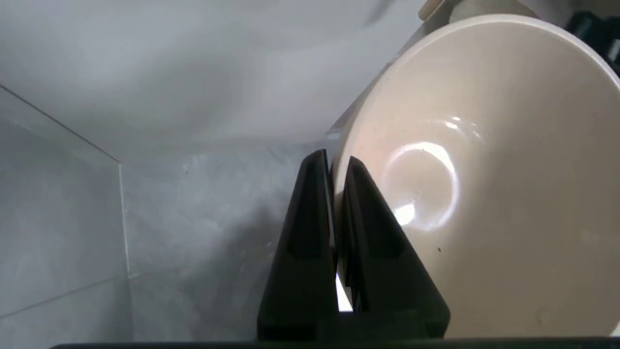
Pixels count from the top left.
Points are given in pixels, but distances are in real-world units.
the spot at pixel (136,261) distance from the spot at pixel (29,192) ... 33.6 centimeters
the spot at pixel (29,192) depth from viewpoint ... 36.9 centimeters
est. distance the spot at pixel (471,202) to the spot at pixel (562,91) ... 6.8 centimeters
depth to the spot at pixel (136,261) ... 66.3 centimeters
camera range to the spot at pixel (532,298) ... 15.0 centimeters
